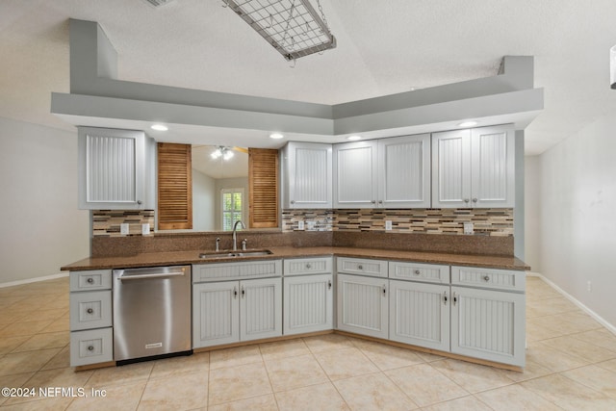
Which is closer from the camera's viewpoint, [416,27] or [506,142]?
[416,27]

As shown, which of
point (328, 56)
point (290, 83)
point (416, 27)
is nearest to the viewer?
point (416, 27)

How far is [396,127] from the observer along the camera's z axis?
3066 mm

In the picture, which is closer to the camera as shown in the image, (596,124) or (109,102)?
(109,102)

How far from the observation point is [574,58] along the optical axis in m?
2.59

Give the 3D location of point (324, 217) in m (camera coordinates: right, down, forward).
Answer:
(0.21, 0.14, 3.97)

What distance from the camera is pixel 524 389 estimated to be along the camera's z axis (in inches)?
92.4

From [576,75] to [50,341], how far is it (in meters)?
5.64

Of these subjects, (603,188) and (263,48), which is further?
(603,188)

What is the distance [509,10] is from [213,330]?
11.1 ft

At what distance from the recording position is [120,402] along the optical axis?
2195mm

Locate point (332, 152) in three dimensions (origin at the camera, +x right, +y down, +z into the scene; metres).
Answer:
(0.29, -0.62, 3.71)

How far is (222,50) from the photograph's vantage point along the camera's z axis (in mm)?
2746

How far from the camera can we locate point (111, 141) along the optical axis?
114 inches

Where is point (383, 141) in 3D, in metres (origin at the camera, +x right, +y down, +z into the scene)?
(0.81, -0.68, 3.41)

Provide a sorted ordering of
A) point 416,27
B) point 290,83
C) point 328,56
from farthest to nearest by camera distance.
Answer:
point 290,83
point 328,56
point 416,27

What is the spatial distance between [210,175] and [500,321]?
3222mm

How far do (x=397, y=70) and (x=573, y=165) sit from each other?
11.4 feet

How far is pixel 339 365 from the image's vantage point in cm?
271

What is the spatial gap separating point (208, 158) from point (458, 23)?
277cm

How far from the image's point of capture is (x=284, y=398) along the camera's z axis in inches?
88.8

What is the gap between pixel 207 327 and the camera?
2.91m

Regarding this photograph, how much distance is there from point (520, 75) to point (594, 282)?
10.1 feet
